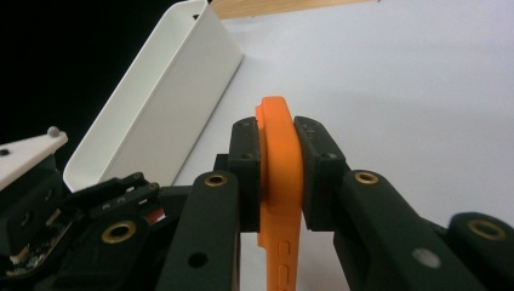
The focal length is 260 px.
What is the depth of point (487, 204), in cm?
17.6
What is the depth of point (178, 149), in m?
0.344
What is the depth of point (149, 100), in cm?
29.8
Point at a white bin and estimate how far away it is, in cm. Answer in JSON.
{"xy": [158, 109], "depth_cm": 30.9}
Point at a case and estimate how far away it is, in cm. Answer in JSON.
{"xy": [279, 121], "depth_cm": 10.1}
